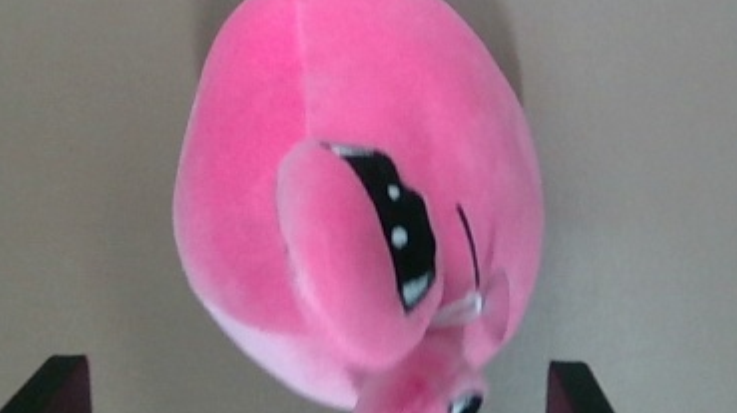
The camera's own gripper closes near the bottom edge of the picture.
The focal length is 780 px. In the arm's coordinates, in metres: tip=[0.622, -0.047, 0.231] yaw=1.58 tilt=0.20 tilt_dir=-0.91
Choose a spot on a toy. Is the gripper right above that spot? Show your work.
Toy: pixel (352, 198)
Spot straight below the gripper: (341, 353)
Gap right in the image ≈ 0.002 m
Gap up in the image ≈ 0.036 m
Image right, in the arm's axes = (cos(yaw), sin(yaw)) = (cos(1.58), sin(1.58)) = (-0.009, 1.000)
Image up, in the arm's axes = (-sin(yaw), cos(yaw)) = (-1.000, -0.009)
Move = gap right × image right + gap up × image up = 0.002 × (-0.009, 1.000) + 0.036 × (-1.000, -0.009) = (-0.036, 0.002) m
New position = tip + move = (0.622, -0.047) + (-0.036, 0.002) = (0.586, -0.045) m
Length of the move = √((-0.036)² + 0.002²) = 0.036 m
Lined up (within 0.02 m)? 0.036 ≥ 0.02, so no
